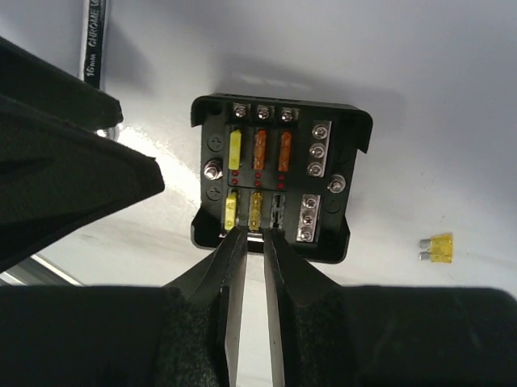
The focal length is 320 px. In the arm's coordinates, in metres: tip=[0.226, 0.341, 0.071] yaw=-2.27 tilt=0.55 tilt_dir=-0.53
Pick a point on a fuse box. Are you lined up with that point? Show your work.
Fuse box: pixel (279, 189)
Spot straight below the gripper: (256, 209)
Offset right in the picture ≈ 0.014 m
Offset up in the picture ≈ 0.012 m
Picture right, in the arm's axes = (cos(yaw), sin(yaw)) = (cos(-2.27), sin(-2.27)) = (-0.644, -0.765)
Picture up, in the arm's axes = (-sin(yaw), cos(yaw)) = (0.765, -0.644)
Move = offset right * picture right + offset up * picture up = 0.014 * (-0.644, -0.765) + 0.012 * (0.765, -0.644) = (0.000, -0.018) m
Goal = tip + move = (0.226, 0.341) + (0.000, -0.018) = (0.226, 0.323) m
Distance to move = sqrt(0.000^2 + (-0.018)^2) = 0.018 m
Lined up (within 0.02 m)? 0.018 < 0.02, so yes
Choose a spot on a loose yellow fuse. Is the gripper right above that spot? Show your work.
Loose yellow fuse: pixel (436, 249)
Spot straight below the gripper: (256, 209)
Offset right in the picture ≈ 0.116 m
Offset up in the picture ≈ -0.037 m
Picture right, in the arm's axes = (cos(yaw), sin(yaw)) = (cos(-2.27), sin(-2.27)) = (-0.644, -0.765)
Picture up, in the arm's axes = (-sin(yaw), cos(yaw)) = (0.765, -0.644)
Move = offset right * picture right + offset up * picture up = 0.116 * (-0.644, -0.765) + (-0.037) * (0.765, -0.644) = (-0.103, -0.065) m
Goal = tip + move = (0.226, 0.341) + (-0.103, -0.065) = (0.123, 0.276) m
Distance to move = sqrt((-0.103)^2 + (-0.065)^2) = 0.122 m
Lined up (within 0.02 m)? 0.122 >= 0.02, so no
